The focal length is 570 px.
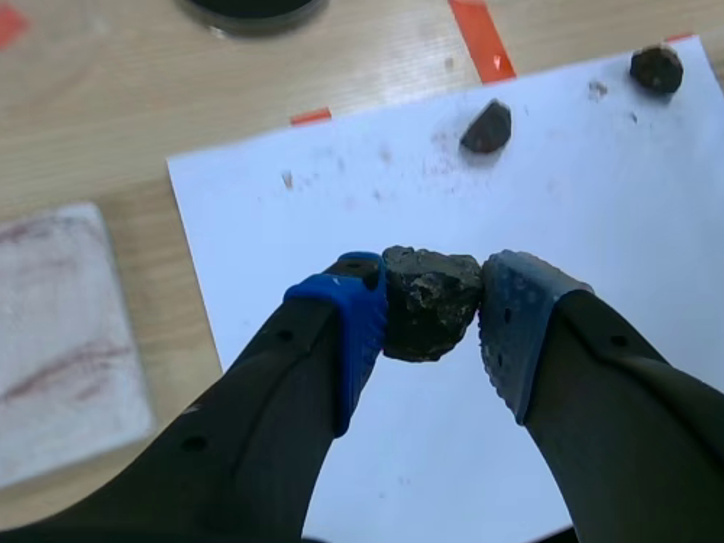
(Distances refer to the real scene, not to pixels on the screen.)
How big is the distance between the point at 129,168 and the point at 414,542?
204 mm

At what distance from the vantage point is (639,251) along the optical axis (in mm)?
276

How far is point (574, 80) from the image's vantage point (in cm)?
29.8

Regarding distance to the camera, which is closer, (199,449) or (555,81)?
(199,449)

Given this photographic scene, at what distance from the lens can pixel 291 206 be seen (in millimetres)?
263

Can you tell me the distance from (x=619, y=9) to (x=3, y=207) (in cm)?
33.0

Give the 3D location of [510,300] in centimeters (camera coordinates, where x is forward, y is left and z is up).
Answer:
(13.0, -3.4, -0.7)

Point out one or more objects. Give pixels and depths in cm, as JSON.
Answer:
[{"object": "dark rock", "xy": [429, 301], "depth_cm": 14.2}]

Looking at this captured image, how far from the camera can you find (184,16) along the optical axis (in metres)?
0.284

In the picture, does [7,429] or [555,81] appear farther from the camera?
[555,81]

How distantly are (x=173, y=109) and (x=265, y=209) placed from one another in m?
0.066

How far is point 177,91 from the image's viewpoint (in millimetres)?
273

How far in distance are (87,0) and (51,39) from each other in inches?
1.06

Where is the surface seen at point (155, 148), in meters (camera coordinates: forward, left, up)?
(0.265, 0.094, 0.056)

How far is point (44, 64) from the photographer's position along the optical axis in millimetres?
270

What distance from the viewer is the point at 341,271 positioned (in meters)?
0.133

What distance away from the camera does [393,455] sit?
0.783ft

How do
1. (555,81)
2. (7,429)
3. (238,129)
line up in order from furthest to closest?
(555,81), (238,129), (7,429)
